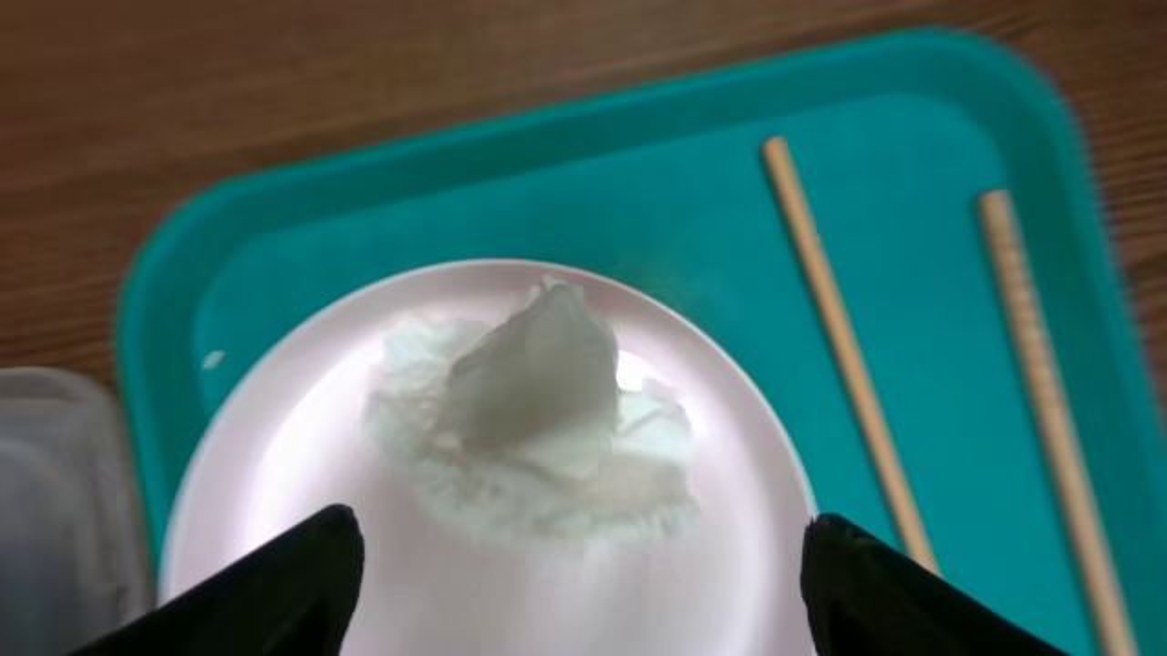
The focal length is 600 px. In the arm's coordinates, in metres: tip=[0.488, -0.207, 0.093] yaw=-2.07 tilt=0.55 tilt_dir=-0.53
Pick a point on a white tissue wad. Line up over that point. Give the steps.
White tissue wad: at (544, 483)
Where the gripper would land: (575, 467)
Offset right in the image ≈ -0.010 m
Offset up in the image ≈ -0.005 m
Image right, in the arm's axes = (cos(yaw), sin(yaw)) = (cos(-2.07), sin(-2.07)) = (-0.479, -0.878)
Image up, in the arm's axes = (-sin(yaw), cos(yaw)) = (0.878, -0.479)
Move = offset right × image right + offset up × image up = -0.010 × (-0.479, -0.878) + (-0.005) × (0.878, -0.479) = (0.000, 0.011) m
New position = tip + move = (0.488, -0.207) + (0.000, 0.011) = (0.488, -0.196) m
Distance to move = √(0.000² + 0.011²) = 0.011 m
Lined up before moving (within 0.02 m)? 0.011 < 0.02, so yes
